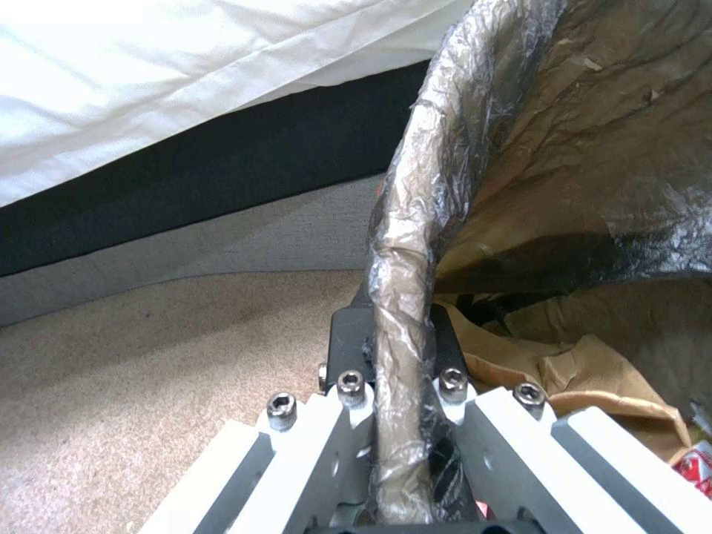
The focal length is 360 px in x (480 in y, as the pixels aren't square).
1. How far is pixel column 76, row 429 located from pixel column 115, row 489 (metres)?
about 0.138 m
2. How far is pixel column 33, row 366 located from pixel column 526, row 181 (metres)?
about 0.924 m
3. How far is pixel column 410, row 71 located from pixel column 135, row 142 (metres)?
about 0.369 m
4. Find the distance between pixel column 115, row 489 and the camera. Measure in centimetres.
about 58.3 cm
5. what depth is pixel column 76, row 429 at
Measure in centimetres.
about 64.6 cm
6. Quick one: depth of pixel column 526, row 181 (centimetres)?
about 19.3 cm
